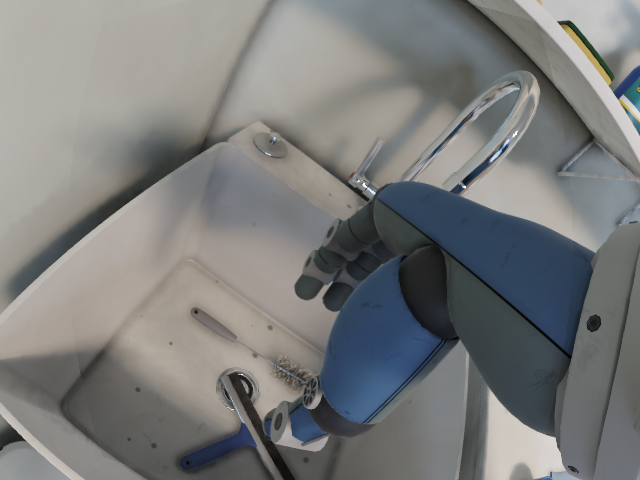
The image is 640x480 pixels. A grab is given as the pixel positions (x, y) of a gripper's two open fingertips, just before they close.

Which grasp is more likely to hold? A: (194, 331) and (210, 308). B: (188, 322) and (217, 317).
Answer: A

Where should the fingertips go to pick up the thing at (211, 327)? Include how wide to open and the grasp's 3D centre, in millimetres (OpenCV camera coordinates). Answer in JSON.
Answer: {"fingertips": [[193, 330], [212, 309]], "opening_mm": 66, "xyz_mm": [-238, 163, 613]}

